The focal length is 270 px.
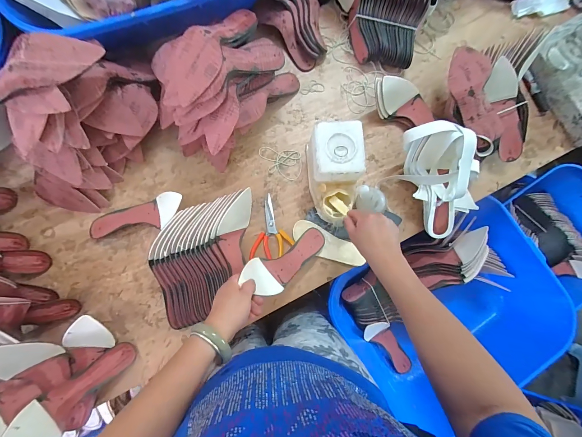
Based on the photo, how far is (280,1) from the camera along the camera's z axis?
0.662 metres

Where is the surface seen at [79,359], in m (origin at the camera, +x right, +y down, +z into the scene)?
(-0.439, 0.293, 0.551)

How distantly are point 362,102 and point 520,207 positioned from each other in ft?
3.218

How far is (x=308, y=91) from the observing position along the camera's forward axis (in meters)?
0.689

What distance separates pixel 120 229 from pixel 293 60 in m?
0.600

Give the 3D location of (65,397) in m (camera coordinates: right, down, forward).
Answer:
(-0.448, 0.356, 0.527)

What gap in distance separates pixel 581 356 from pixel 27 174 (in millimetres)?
2312

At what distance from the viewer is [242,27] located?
542 mm

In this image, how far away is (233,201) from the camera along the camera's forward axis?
0.571 m

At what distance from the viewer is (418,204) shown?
668 millimetres

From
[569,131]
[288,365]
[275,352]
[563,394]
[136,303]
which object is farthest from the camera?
[563,394]

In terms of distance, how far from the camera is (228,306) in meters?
0.397

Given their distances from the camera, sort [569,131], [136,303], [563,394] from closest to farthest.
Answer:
1. [136,303]
2. [569,131]
3. [563,394]

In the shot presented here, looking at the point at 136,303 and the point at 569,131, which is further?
the point at 569,131

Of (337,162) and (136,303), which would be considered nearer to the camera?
(337,162)

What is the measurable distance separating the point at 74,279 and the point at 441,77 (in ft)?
3.389

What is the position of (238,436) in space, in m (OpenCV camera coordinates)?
(-0.043, 0.180, 0.219)

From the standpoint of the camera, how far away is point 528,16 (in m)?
0.743

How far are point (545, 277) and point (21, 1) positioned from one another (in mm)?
1372

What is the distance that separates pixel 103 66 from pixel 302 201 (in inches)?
19.44

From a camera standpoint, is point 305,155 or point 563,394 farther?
point 563,394

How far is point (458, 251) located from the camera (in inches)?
32.18

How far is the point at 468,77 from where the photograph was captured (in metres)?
0.591
